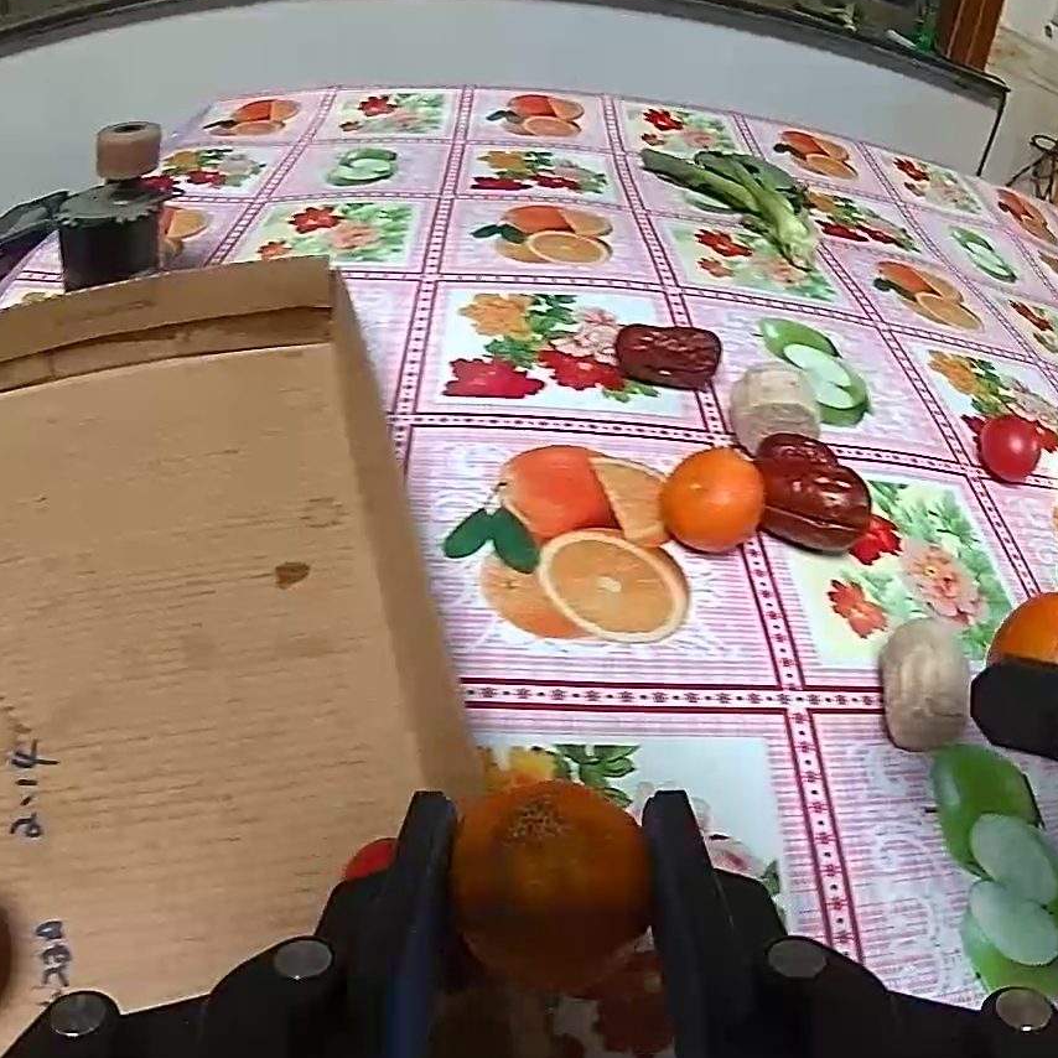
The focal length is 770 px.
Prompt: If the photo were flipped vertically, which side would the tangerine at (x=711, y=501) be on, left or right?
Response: Right

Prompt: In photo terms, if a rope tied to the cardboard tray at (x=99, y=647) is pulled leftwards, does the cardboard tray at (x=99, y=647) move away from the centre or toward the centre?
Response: Away from the centre

